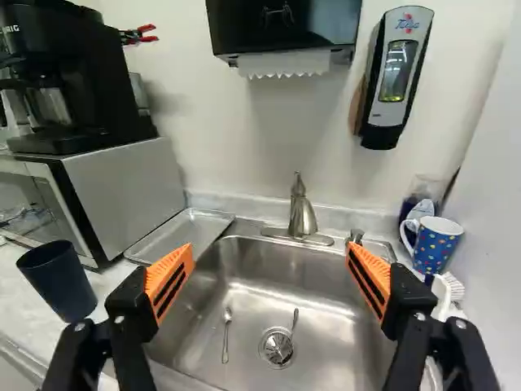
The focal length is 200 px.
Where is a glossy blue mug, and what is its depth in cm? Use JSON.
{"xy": [440, 234], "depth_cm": 46.1}
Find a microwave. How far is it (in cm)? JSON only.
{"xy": [100, 199], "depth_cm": 50.0}
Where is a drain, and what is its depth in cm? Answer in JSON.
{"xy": [275, 346], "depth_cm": 58.0}
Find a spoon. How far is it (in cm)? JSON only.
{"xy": [226, 317], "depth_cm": 64.1}
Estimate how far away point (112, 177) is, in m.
0.522
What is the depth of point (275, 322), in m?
0.638
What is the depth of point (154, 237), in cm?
67.4
